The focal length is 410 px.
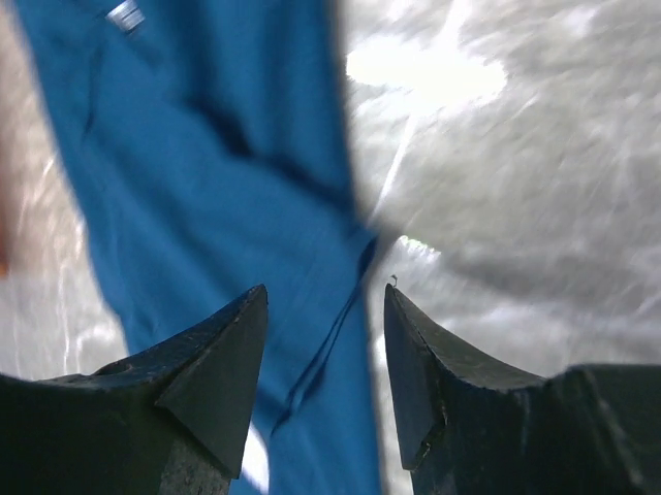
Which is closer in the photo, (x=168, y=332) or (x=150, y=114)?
(x=150, y=114)

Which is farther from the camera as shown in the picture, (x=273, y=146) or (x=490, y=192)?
(x=273, y=146)

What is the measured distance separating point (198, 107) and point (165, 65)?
30 mm

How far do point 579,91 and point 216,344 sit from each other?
4.83 inches

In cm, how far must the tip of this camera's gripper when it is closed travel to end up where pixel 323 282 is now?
4.6

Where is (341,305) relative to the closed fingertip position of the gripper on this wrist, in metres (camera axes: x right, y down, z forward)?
(0.007, 0.011, 0.046)

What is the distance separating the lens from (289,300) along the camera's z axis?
213mm

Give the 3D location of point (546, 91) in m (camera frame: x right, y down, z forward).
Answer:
(0.064, -0.047, 0.123)

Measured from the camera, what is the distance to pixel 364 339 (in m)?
0.195

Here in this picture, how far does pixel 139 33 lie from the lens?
0.211m

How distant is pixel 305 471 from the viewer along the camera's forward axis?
0.261 m

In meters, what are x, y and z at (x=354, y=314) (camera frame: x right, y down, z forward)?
(0.008, 0.033, 0.194)

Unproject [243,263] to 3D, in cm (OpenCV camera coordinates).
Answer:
(-5.2, 1.0, 22.3)

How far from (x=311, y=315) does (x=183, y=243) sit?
0.097 metres

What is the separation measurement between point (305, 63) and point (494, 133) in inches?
3.14

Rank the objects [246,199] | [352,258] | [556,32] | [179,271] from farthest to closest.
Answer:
[179,271], [246,199], [352,258], [556,32]

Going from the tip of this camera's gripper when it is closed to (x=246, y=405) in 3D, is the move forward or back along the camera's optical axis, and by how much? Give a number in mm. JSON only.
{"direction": "back", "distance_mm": 32}

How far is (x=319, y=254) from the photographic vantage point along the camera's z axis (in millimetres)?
186

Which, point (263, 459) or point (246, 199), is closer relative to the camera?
point (246, 199)

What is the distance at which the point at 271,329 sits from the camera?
8.73 inches

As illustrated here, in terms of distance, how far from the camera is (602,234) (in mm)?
127

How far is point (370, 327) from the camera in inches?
7.60

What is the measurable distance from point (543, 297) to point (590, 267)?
0.061 ft

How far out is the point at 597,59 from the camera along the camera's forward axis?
0.114 metres

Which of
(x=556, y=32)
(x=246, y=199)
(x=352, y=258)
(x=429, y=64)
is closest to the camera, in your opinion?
(x=556, y=32)

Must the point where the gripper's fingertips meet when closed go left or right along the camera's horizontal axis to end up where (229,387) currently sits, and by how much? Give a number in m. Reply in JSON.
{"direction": "left", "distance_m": 0.021}

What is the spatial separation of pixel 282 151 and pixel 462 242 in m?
0.087
